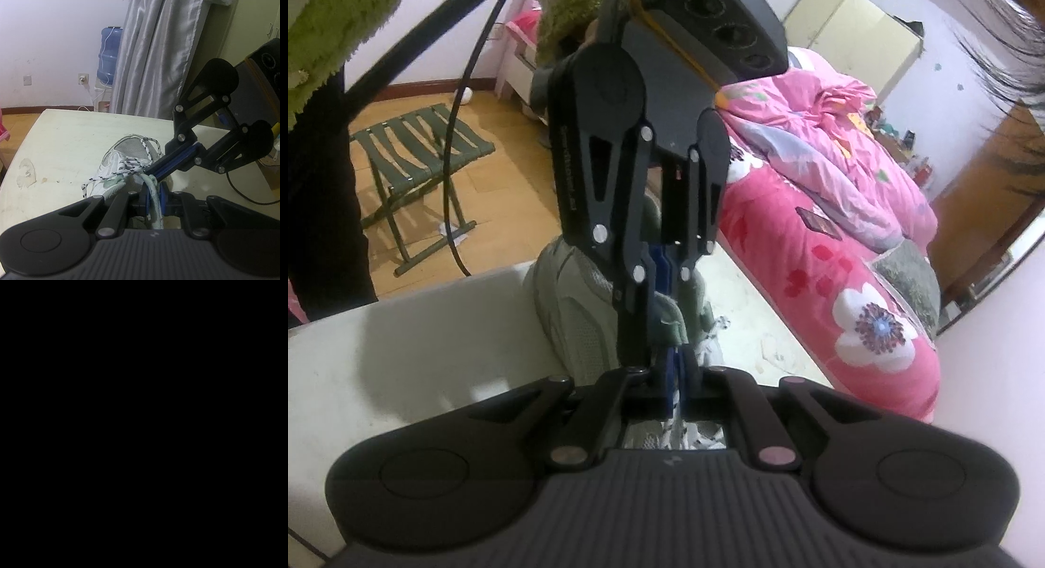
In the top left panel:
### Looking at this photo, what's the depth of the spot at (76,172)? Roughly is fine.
Approximately 25 centimetres.

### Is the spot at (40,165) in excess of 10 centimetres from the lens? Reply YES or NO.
YES.

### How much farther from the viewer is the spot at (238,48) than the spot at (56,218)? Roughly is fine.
Approximately 65 centimetres.

